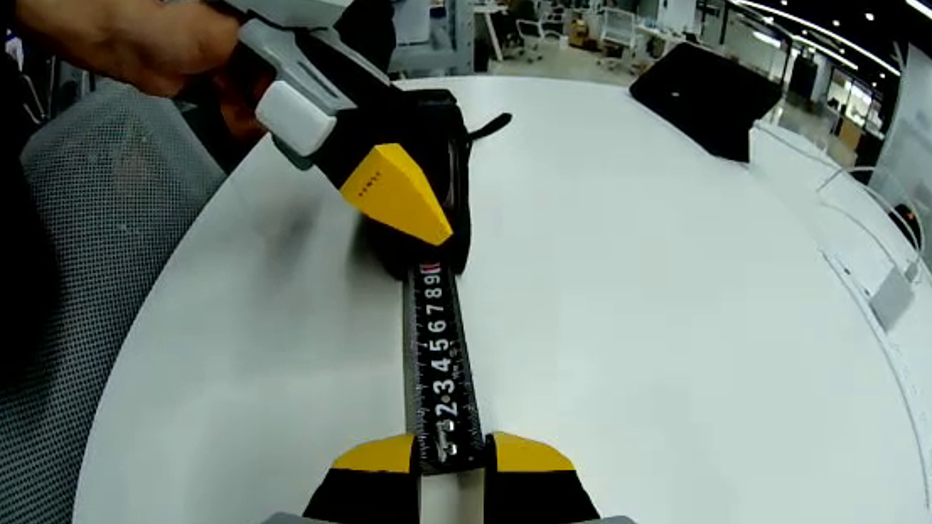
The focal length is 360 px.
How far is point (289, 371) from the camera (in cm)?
14.7
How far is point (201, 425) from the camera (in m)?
0.121
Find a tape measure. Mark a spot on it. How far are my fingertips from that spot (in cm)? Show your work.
Where the fingertips would meet: at (463, 423), depth ~ 12.5 cm
Tape measure: at (440, 395), depth ~ 12.1 cm
Forward = object depth - fingertip depth = 12.1 - 12.5 = -0.4 cm
Right of the fingertips ~ -0.8 cm
Down from the fingertips ~ -1.4 cm
Total distance = sqrt(forward**2 + right**2 + down**2) = sqrt((-0.4)**2 + (-0.8)**2 + (-1.4)**2) = 1.7 cm
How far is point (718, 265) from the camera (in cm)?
19.6
